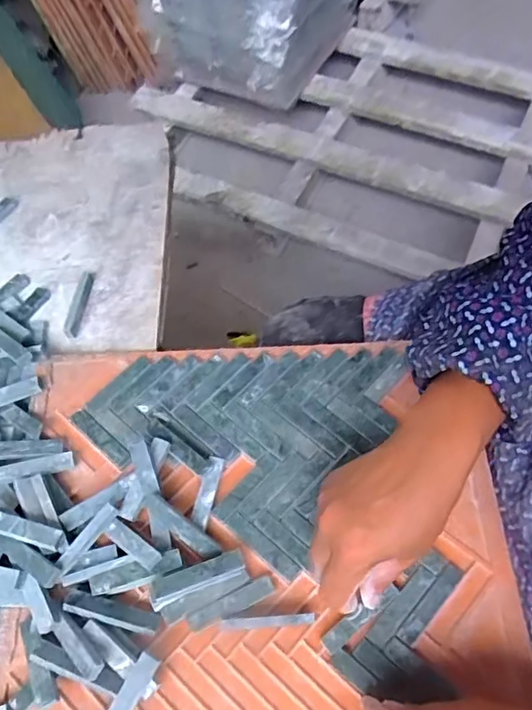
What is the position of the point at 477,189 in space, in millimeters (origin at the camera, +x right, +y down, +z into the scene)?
(398, -298, 1088)

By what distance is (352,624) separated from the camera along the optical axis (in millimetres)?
343

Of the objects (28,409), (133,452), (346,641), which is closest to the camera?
(346,641)

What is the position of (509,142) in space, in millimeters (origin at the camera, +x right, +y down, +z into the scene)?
(473, -397, 1136)

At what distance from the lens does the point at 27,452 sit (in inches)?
16.16

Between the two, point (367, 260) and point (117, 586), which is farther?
point (367, 260)

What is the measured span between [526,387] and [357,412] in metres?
0.143

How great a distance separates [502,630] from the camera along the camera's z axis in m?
0.347

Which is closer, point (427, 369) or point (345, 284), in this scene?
point (427, 369)

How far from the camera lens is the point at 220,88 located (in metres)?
1.370

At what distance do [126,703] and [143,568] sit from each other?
0.277 feet

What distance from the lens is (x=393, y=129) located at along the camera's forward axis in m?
1.226

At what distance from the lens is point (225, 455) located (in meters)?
0.414

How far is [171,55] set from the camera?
4.567ft

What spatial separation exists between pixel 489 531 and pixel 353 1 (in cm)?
141.1

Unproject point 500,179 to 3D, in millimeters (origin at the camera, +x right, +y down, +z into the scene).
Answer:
(441, -317, 1093)

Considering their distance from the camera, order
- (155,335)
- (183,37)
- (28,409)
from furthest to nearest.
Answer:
(183,37), (155,335), (28,409)

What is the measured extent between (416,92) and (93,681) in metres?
1.309

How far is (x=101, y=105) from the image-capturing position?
5.264 ft

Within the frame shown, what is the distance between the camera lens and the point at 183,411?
0.433 meters

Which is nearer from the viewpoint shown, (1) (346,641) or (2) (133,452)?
(1) (346,641)

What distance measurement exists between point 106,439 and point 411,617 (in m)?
0.259

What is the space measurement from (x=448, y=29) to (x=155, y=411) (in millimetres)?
1484
